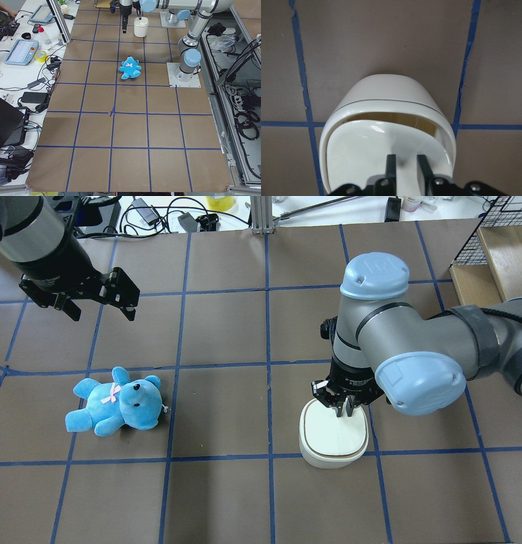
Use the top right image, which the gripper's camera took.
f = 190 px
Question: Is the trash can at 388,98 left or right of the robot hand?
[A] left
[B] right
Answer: [A]

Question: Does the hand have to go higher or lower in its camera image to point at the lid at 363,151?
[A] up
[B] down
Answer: [A]

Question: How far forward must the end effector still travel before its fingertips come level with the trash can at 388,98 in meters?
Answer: 0.014 metres

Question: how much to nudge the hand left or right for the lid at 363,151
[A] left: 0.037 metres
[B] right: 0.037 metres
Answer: [A]

